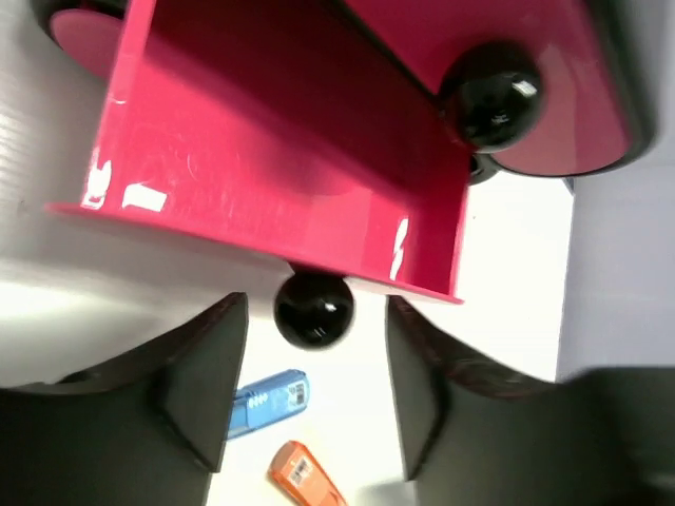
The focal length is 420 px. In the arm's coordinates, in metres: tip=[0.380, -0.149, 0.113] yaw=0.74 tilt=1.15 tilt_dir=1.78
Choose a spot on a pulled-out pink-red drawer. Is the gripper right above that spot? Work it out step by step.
Pulled-out pink-red drawer: pixel (274, 157)
Going straight down, the gripper lands at: (314, 303)
Error right in the picture ≈ 0.004 m
Error up in the picture ≈ 0.060 m
Picture right, in the arm's axes = (cos(yaw), sin(yaw)) = (cos(0.74), sin(0.74)) = (0.738, 0.674)
Picture up, in the arm's axes = (-sin(yaw), cos(yaw)) = (-0.674, 0.738)
Move = error right × picture right + error up × picture up = 0.004 × (0.738, 0.674) + 0.060 × (-0.674, 0.738) = (-0.037, 0.047) m
New position = tip + move = (0.380, -0.149) + (-0.037, 0.047) = (0.343, -0.102) m
Distance to move = √((-0.037)² + 0.047²) = 0.060 m
Lined up (within 0.02 m)? 0.060 ≥ 0.02, so no
